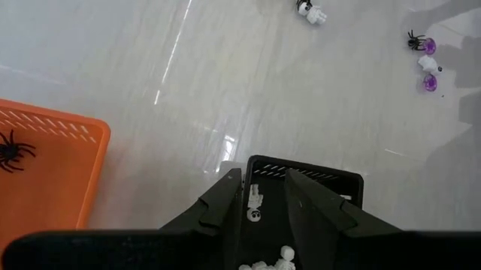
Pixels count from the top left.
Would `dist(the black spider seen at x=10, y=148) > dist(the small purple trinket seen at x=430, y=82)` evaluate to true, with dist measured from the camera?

No

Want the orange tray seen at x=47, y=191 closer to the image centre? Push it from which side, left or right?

Left

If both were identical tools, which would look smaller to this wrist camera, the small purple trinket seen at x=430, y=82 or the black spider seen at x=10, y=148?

The small purple trinket

